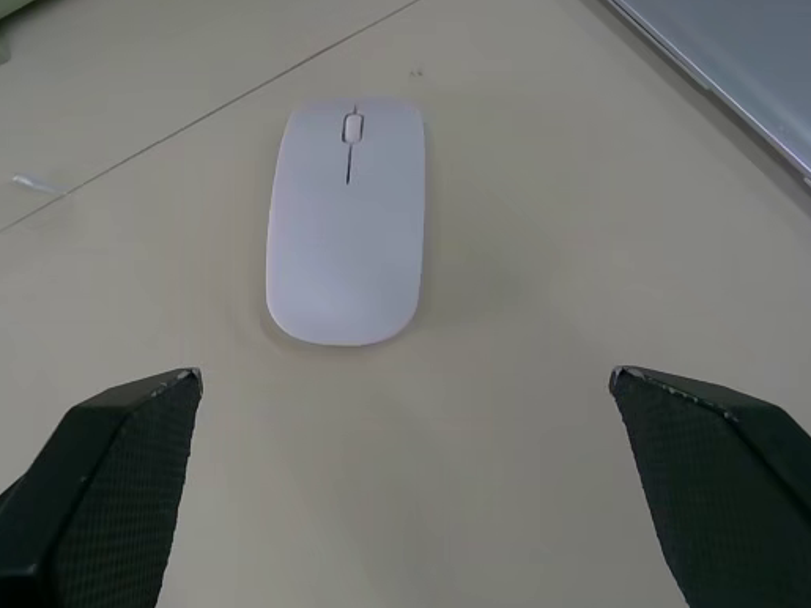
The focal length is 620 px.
Can I get the width of the mouse? Tell me briefly. Answer: The mouse has a width of 6.4cm.
Report the depth value at the mouse. Tell me briefly. Answer: The mouse has a depth from the camera of 24.9cm.
